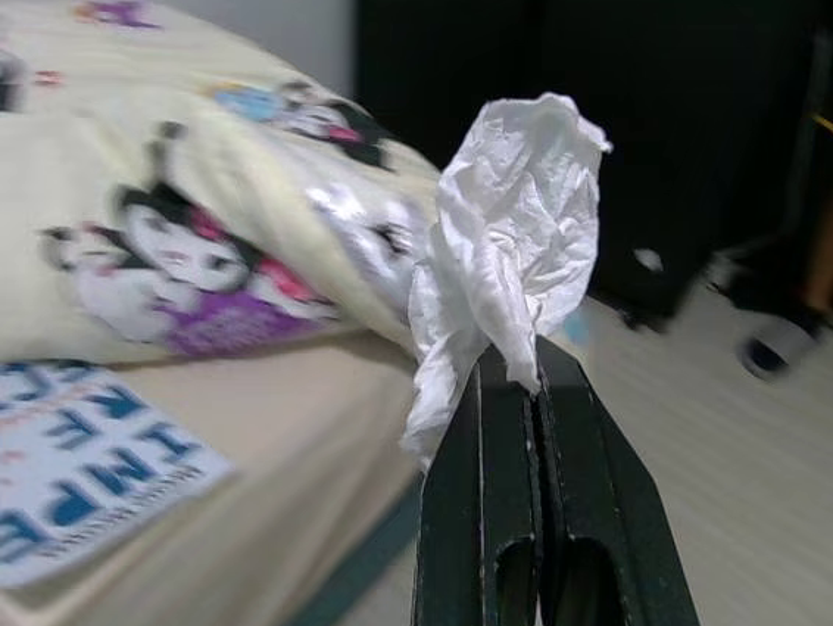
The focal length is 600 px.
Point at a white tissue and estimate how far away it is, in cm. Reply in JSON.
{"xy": [486, 274], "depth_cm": 9.5}
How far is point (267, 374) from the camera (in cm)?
55.3
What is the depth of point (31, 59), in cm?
83.8
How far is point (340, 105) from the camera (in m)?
0.890
